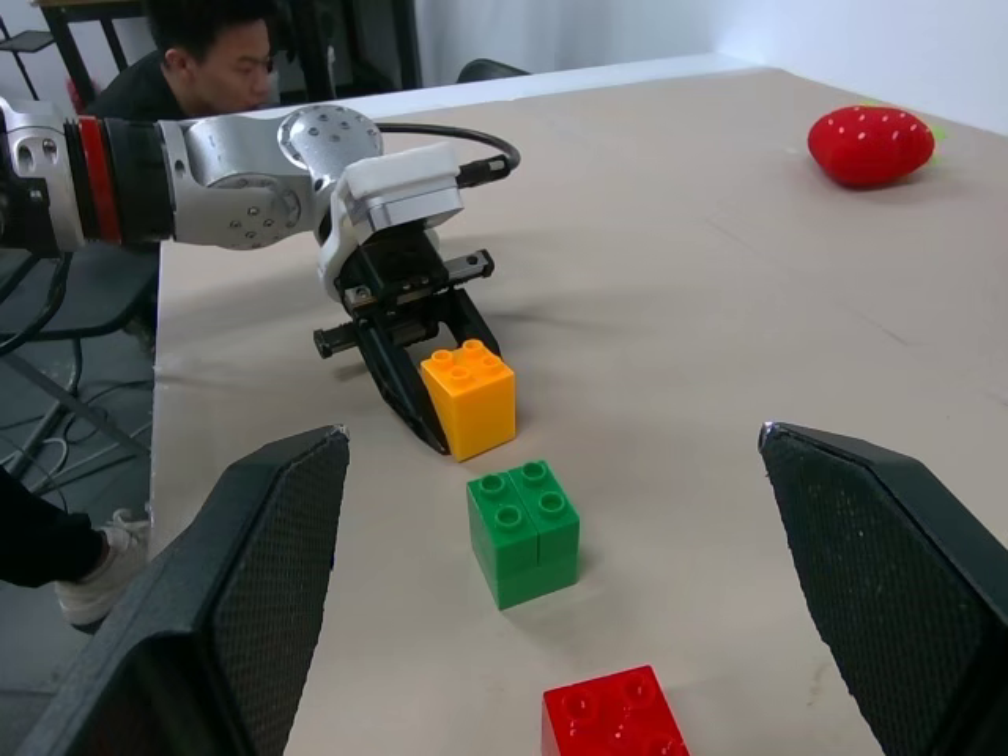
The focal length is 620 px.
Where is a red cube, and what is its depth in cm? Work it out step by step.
Position in the image: (615, 715)
Opposite edges: (544, 711), (670, 711)
Span in pixels = 670 - 544 = 126 px
Real span: about 3.0 cm
Depth = focal length * real span / span in pixels = 620 * 3.0 / 126 = 14.8 cm
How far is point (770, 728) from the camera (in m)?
0.175
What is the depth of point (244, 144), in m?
0.300
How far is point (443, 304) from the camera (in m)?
0.316
